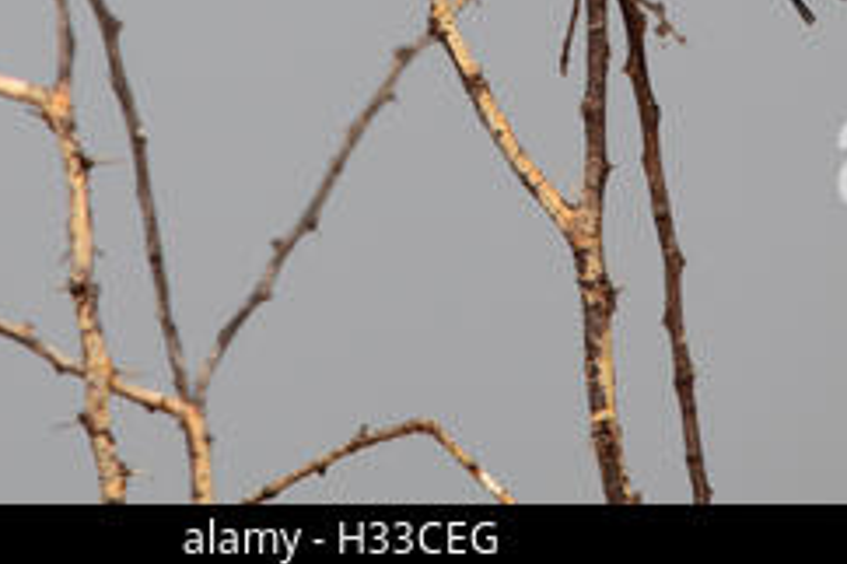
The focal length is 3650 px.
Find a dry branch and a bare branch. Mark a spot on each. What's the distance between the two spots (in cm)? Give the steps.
Dry branch: at (372, 443), depth ≈ 143.8 cm
Bare branch: at (656, 166), depth ≈ 149.6 cm
Offset in the image plane ≈ 15.5 cm
Depth offset = 149.6 − 143.8 = 5.8 cm
Straight-line distance = √(offset in the image plane² + depth offset²) = √(15.5² + 5.8²) = 16.5 cm
